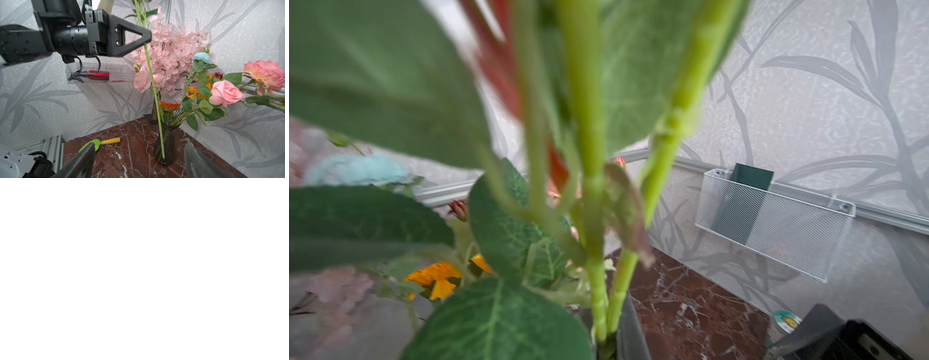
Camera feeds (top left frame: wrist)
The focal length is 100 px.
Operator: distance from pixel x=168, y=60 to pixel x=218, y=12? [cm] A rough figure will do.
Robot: roughly 32 centimeters
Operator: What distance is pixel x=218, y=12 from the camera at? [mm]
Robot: Roughly 512 millimeters.
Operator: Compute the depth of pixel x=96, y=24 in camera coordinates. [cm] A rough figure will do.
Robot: 16 centimeters or so.
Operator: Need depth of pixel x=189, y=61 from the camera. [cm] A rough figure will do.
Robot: Its depth is about 57 centimeters.
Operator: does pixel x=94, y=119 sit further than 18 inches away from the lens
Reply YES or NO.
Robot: YES
